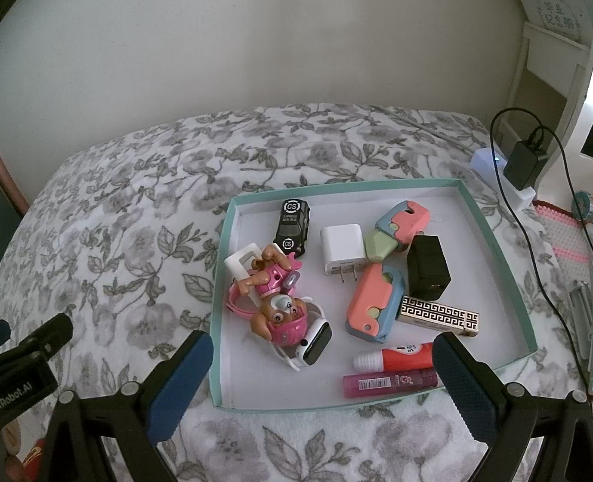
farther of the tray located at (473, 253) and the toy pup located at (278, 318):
the tray
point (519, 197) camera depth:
27.0 centimeters
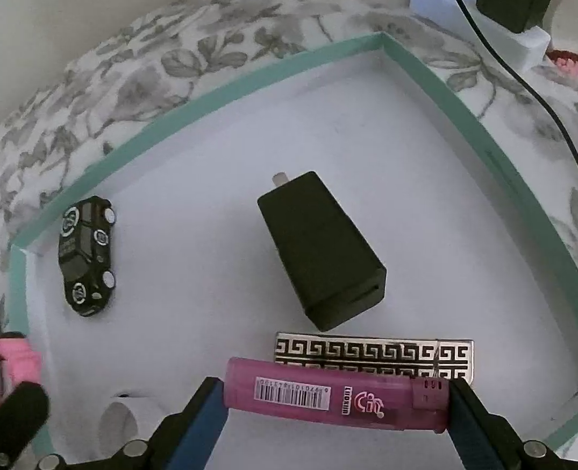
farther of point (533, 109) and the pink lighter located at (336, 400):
point (533, 109)
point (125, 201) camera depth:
19.8 centimeters
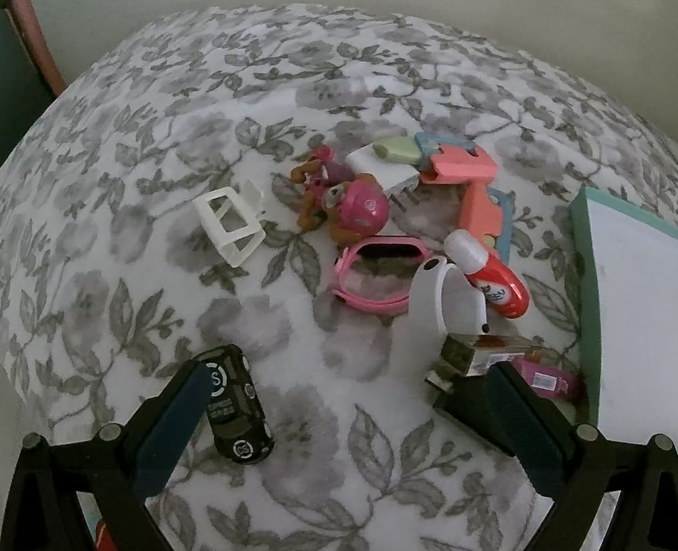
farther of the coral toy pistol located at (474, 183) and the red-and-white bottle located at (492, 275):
the coral toy pistol
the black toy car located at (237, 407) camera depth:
16.1 centimeters
